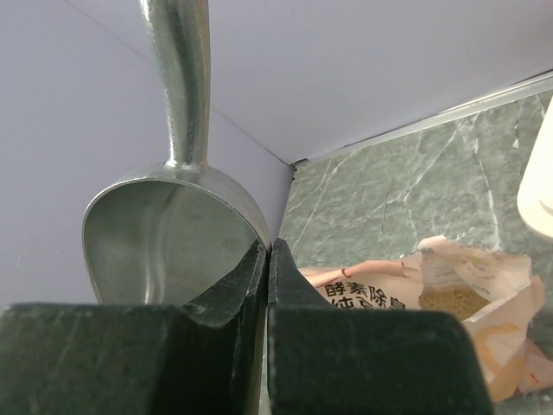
1. What's the range from the camera to the surface at x=371, y=348? Tell me briefly.
Roughly 3.1 cm.
2. Please tell me the depth of the surface at x=518, y=386 as seen from the camera. Tell me briefly.
36.3 cm, roughly.
3. what's the real distance the surface at x=518, y=386 to the surface at x=331, y=77
Answer in a sentence.
My estimate is 56.5 cm.
4. What's the depth to the surface at x=166, y=177? Tell me briefly.
Approximately 12.4 cm.
5. How far do you reckon the surface at x=508, y=347 is from the surface at x=371, y=348? Tell me briefly.
37.0 cm or so.
6. depth check: the surface at x=508, y=347 vs the surface at x=331, y=77, which is farther
Answer in a sentence.
I think the surface at x=331, y=77.
